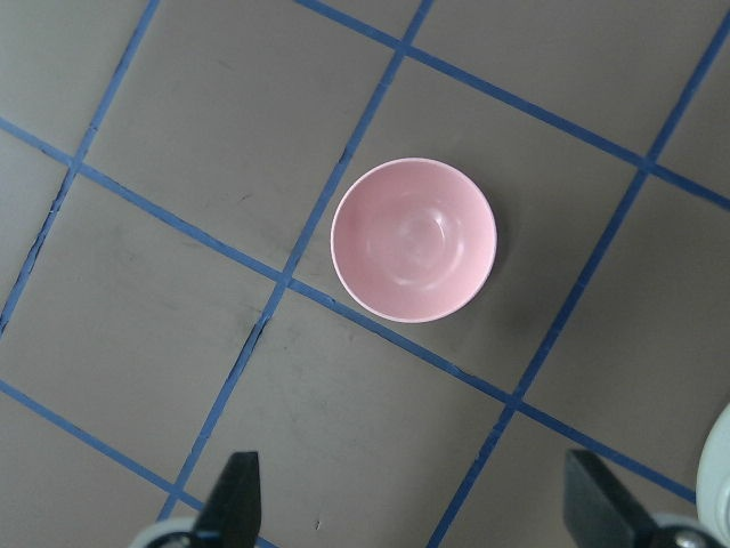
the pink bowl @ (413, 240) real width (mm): 134
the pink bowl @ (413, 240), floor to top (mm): 50
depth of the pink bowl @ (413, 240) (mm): 477
